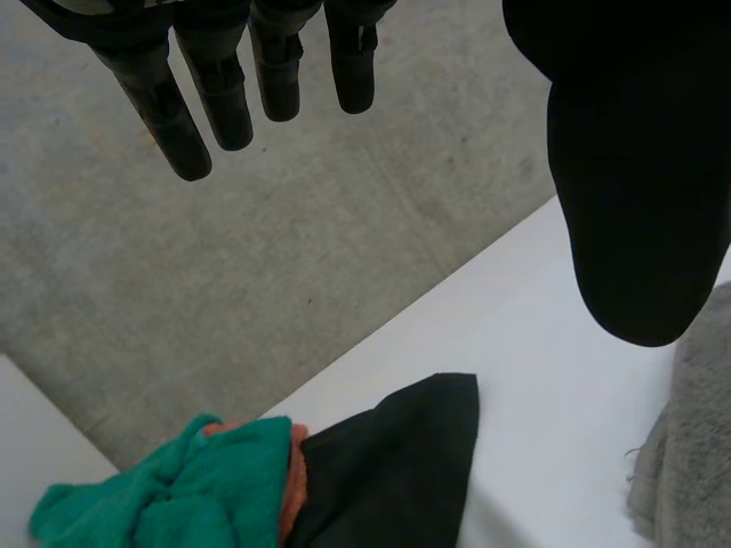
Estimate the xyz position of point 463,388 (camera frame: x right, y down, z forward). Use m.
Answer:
(0.085, 0.098, 0.394)

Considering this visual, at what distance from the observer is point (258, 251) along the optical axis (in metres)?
0.648

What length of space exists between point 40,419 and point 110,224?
260 mm

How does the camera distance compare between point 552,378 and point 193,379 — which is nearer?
point 552,378

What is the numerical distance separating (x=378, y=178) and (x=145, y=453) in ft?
1.738

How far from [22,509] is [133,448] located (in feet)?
0.630

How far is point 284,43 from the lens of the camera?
0.110 metres

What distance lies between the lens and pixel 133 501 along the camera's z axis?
0.320 meters

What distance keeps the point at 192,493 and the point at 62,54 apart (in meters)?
0.554

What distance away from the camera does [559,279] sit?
49.7 cm

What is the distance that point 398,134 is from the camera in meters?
0.676

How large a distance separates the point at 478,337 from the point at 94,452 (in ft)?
1.736

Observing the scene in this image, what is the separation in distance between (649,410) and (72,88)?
2.300 feet

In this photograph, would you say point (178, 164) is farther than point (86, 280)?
No

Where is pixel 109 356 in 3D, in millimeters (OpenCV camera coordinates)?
(-357, 110, 617)

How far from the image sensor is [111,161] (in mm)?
585

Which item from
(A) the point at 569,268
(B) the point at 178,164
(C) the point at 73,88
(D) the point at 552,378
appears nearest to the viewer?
(B) the point at 178,164

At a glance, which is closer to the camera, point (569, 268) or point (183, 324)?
point (569, 268)

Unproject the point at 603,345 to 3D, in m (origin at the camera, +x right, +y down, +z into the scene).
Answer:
(0.195, 0.056, 0.366)

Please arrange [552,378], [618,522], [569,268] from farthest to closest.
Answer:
[569,268], [552,378], [618,522]

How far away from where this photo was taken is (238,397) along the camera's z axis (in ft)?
2.191

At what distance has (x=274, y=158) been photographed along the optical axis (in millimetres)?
636

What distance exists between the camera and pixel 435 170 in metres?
0.699
